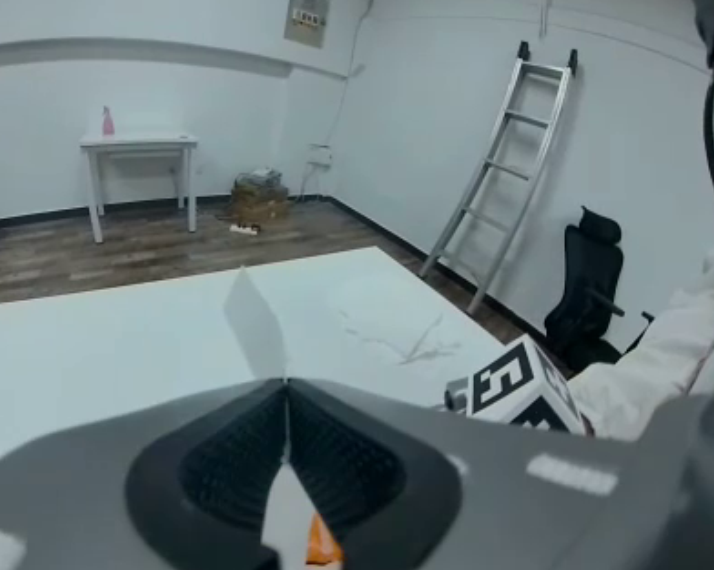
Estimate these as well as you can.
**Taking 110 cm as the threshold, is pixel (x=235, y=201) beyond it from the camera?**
Yes.

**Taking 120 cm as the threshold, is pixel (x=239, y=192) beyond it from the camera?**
Yes.

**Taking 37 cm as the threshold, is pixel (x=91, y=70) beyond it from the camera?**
Yes.

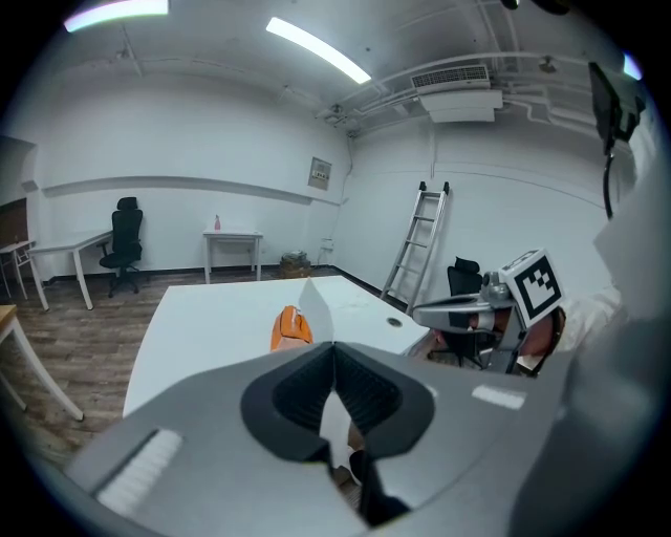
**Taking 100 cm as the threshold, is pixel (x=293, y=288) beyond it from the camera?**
No.

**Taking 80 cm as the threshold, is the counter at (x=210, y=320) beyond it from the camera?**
No.

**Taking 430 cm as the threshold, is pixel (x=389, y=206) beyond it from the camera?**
No.

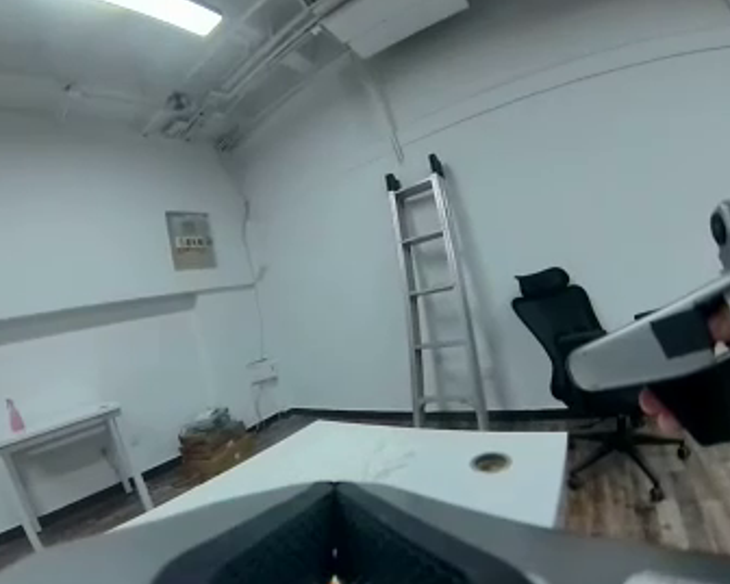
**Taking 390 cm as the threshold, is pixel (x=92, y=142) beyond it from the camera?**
No.

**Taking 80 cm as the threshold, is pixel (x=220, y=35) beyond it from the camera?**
Yes.

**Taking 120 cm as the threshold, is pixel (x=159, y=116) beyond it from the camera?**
Yes.

